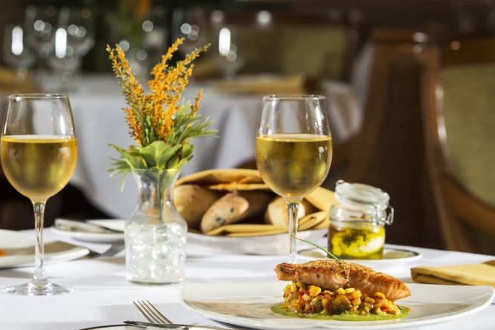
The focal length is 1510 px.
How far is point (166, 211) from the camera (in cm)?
158.8
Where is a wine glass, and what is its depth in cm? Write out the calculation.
Position in the image: (39, 164)
Edge pixels: (37, 94), (39, 295)
Size in the image = √((39 - 37)² + (295 - 94)²) = 201 px
Physical size ≈ 20.4 cm
Distance = focal length × physical size / size in the image = 1510 × 20.4 / 201 = 153.3 cm
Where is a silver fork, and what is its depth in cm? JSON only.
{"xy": [161, 318], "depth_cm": 137.5}
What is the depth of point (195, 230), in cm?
180.8
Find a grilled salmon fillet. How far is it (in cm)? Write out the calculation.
Position in the image: (343, 277)
Edge pixels: (275, 268), (407, 287)
Size in the image = √((407 - 275)² + (287 - 268)²) = 133 px
Physical size ≈ 12.0 cm
Distance = focal length × physical size / size in the image = 1510 × 12.0 / 133 = 136.2 cm
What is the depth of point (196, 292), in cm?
144.0
